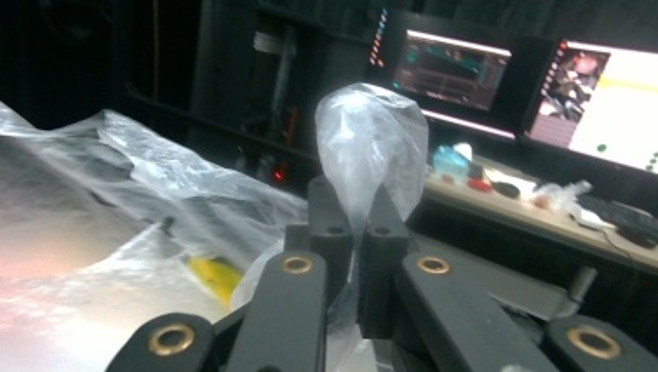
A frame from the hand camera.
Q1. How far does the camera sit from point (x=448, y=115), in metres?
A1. ~1.455 m.

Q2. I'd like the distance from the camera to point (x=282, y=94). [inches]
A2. ~79.9 in.

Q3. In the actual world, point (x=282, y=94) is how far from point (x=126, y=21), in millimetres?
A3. ~875 mm.

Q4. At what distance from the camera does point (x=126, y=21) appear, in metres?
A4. ~1.286 m.

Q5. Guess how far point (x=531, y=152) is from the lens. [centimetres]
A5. ~138.0 cm.

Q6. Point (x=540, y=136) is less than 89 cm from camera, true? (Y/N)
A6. N.

